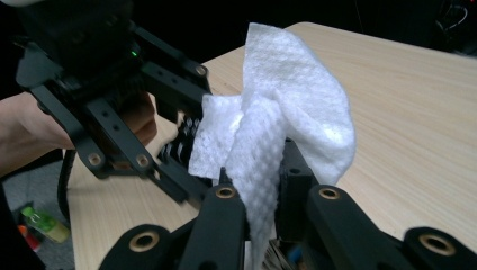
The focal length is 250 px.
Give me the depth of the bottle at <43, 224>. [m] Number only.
0.925
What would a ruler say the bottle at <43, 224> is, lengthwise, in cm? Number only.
19.5
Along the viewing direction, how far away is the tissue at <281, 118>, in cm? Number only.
9.0
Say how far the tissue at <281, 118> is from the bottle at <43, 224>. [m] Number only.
1.180
